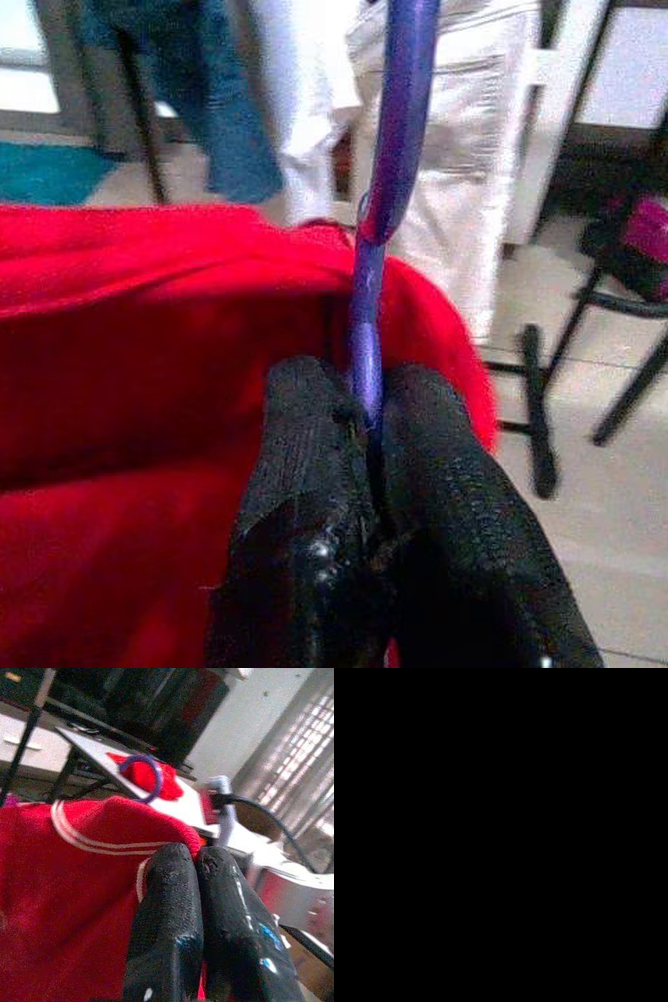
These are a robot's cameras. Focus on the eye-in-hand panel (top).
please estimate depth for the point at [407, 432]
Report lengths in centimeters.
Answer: Around 7.3 centimeters.
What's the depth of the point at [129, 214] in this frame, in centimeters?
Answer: It's about 9.1 centimeters away.
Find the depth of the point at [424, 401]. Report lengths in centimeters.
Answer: 7.8 centimeters or so.
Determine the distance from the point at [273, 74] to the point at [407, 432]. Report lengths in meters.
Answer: approx 0.615 meters
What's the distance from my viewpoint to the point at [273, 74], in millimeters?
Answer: Somewhere near 607 millimeters.
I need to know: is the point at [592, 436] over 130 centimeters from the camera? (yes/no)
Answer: No.
